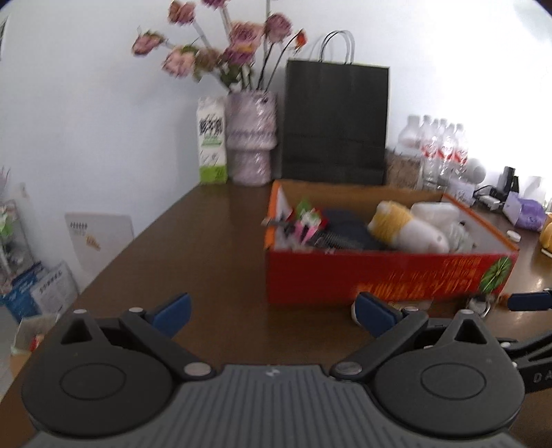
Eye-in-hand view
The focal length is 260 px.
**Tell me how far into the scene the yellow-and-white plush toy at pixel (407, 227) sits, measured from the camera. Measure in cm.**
30.9 cm

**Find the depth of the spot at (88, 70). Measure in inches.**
24.9 in

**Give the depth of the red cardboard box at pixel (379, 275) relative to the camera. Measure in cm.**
23.4 cm

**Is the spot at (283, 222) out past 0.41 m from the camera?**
No

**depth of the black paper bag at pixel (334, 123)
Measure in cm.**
57.3 cm

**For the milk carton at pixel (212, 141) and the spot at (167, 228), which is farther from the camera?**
The milk carton at pixel (212, 141)

